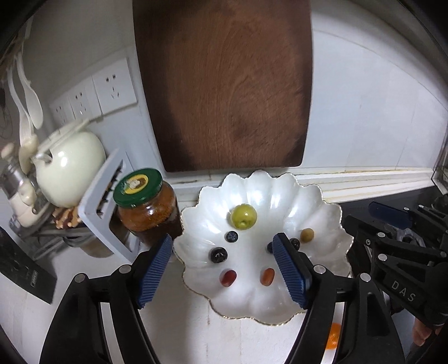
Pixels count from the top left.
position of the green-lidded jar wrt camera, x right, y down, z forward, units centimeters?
(-10.7, 2.4, 22.6)
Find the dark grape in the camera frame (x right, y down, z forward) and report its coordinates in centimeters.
(-0.5, 10.5, 26.4)
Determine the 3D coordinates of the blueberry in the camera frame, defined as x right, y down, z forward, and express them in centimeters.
(1.8, 8.2, 29.6)
